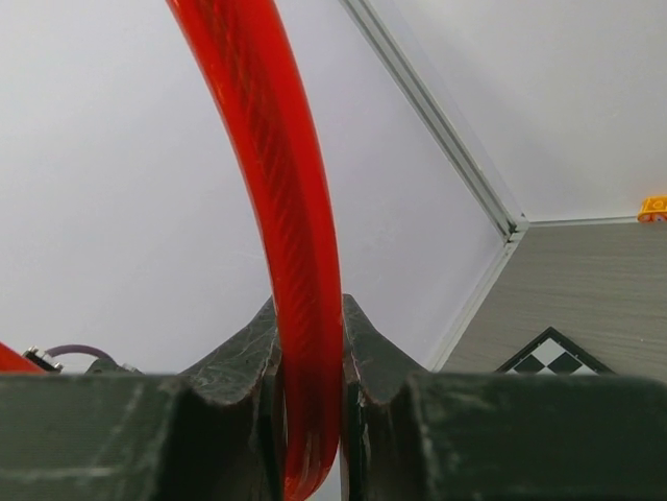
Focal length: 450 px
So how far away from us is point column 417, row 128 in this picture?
~865 millimetres.
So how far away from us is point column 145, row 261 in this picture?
~610 millimetres.
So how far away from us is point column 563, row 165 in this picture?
~791 millimetres.
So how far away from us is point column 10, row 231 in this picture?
~527 millimetres.
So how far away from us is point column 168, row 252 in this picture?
~626 millimetres.
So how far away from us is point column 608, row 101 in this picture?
~661 millimetres.
